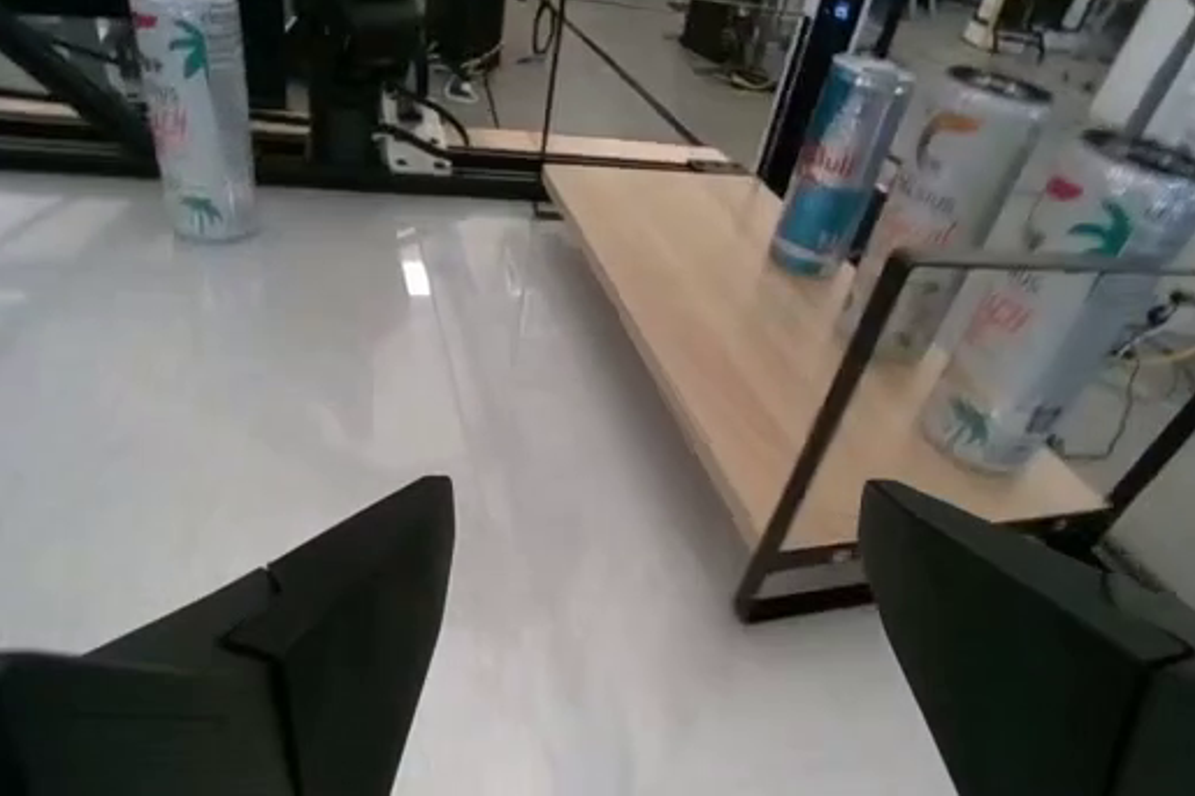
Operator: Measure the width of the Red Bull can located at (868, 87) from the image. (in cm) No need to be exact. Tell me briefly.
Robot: The Red Bull can located at (868, 87) is roughly 5 centimetres across.
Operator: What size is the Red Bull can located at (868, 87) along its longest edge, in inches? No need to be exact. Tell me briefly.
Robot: Tip to tip, the Red Bull can located at (868, 87) measures about 6 inches.
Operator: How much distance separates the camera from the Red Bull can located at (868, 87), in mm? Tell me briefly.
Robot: The Red Bull can located at (868, 87) appears at a camera distance of 452 millimetres.
